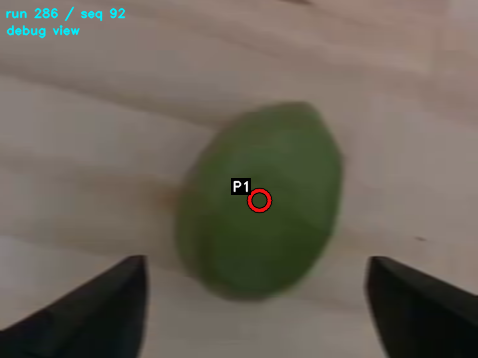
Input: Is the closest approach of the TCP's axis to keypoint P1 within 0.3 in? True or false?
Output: false
